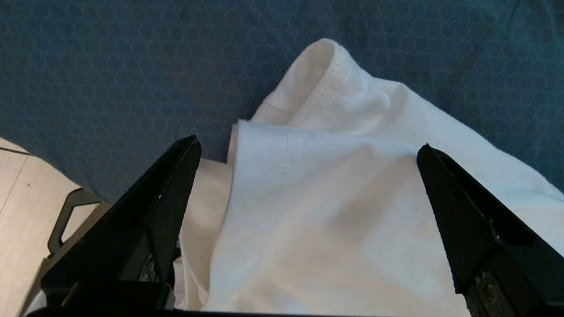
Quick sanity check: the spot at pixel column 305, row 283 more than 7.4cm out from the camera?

Yes.

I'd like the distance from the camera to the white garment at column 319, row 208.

15.0cm.

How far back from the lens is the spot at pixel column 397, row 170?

14.4cm.

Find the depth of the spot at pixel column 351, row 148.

13.7cm.

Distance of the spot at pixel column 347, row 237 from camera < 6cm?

No.

